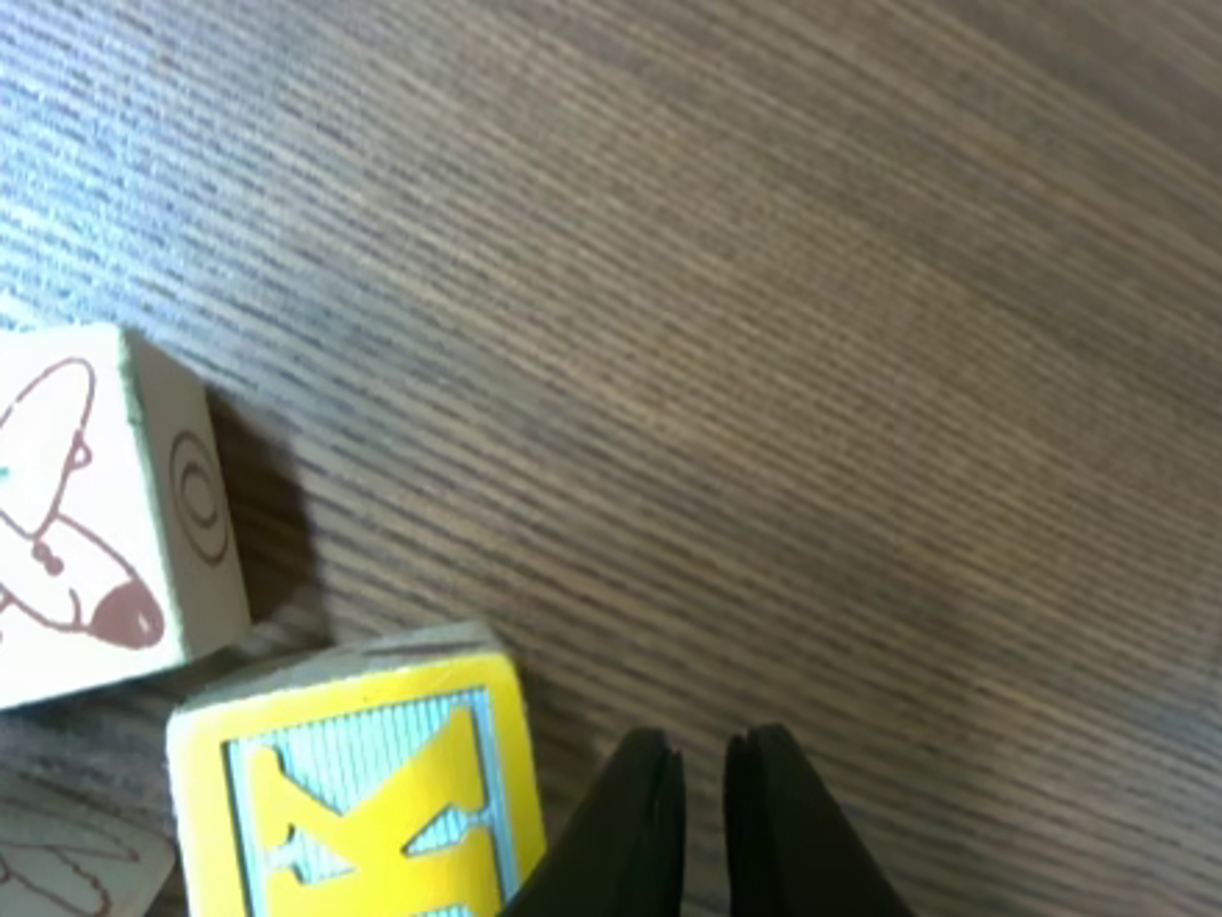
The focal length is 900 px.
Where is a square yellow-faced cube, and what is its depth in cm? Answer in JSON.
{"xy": [356, 785], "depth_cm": 8.0}
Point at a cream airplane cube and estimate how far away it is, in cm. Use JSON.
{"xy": [34, 571], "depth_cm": 7.3}
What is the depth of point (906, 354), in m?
0.136
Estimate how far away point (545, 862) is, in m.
0.065
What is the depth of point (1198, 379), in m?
0.153
